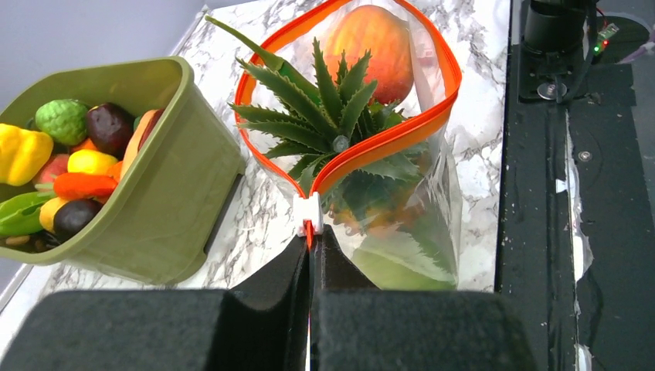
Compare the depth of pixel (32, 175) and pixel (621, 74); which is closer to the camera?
Pixel (621, 74).
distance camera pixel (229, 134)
18.4 inches.
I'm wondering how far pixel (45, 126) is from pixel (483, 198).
25.4 inches.
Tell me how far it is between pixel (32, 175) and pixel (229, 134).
12.6 inches.
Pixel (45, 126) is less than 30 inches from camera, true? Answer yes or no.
Yes.
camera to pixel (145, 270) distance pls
15.0 inches.
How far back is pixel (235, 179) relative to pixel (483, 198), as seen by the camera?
5.6 inches.
